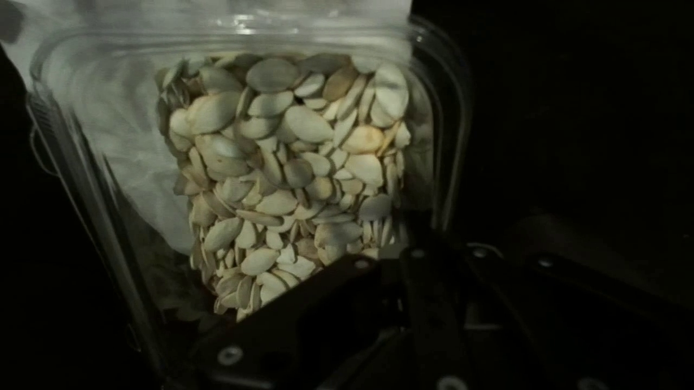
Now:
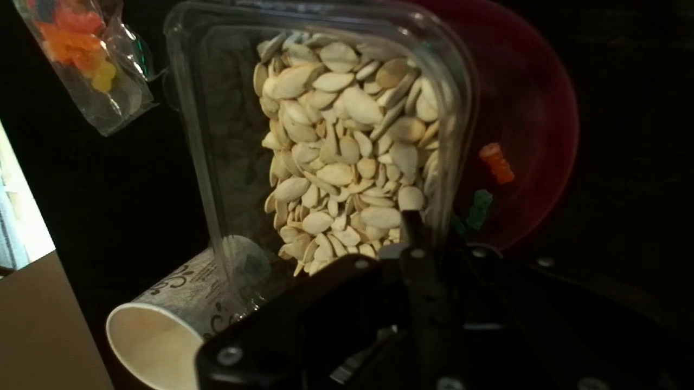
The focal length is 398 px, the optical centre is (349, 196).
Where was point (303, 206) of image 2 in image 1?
moved
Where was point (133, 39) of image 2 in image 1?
out of view
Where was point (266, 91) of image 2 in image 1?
moved
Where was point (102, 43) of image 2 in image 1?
out of view
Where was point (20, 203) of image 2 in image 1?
out of view
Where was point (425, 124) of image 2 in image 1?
moved
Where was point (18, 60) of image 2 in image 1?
out of view
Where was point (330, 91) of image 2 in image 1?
moved
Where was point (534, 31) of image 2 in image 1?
out of view
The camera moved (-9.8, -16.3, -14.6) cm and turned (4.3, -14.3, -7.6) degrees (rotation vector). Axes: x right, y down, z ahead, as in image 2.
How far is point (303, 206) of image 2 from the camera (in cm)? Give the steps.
In image 1: it moved, so can't triangulate
Depth: about 20.1 cm
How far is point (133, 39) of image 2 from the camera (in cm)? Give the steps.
In image 1: out of view, so can't triangulate
Depth: about 30.2 cm
